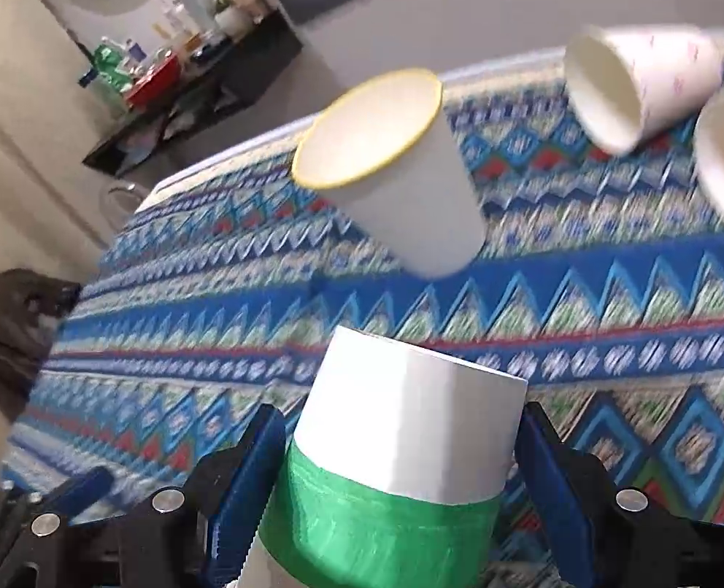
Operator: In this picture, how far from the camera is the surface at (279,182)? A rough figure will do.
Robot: 16 in
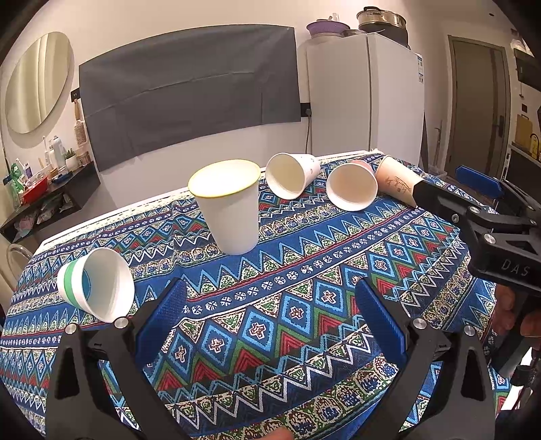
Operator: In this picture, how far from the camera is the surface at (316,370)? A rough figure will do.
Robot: 5 in
